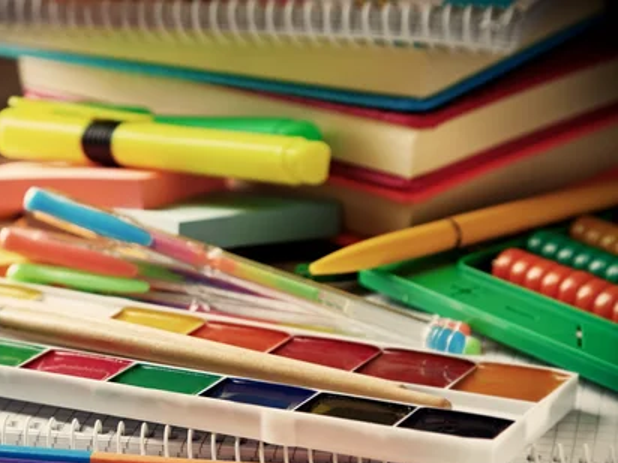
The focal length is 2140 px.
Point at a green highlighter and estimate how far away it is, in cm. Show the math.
Pixel: (183, 122)
Opposite edges: (9, 101), (318, 131)
Size in pixels = √((318 - 9)² + (131 - 101)²) = 310 px
Actual size ≈ 10.7 cm
Depth = focal length × actual size / size in pixels = 2140 × 10.7 / 310 = 73.9 cm
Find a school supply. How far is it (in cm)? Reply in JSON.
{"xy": [243, 400], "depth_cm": 58.8}
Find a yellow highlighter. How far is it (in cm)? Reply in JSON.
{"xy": [159, 146], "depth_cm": 73.6}
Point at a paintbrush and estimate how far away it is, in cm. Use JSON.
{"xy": [146, 343], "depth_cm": 60.9}
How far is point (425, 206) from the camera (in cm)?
71.6
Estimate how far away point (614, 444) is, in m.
0.583
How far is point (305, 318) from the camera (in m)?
0.656
